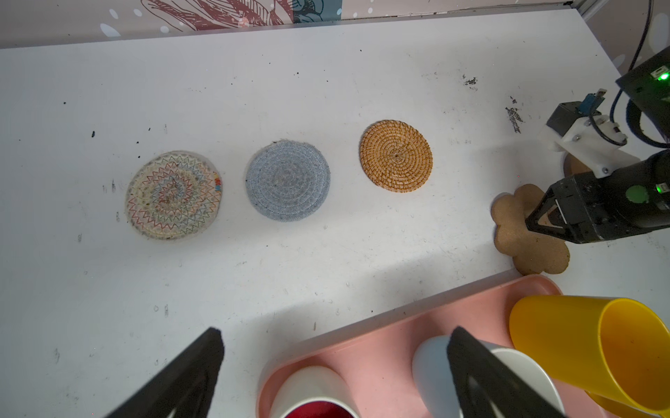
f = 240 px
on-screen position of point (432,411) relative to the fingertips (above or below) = below
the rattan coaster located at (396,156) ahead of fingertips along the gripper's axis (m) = 0.27
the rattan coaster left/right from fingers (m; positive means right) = 0.09
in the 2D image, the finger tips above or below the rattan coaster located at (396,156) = below
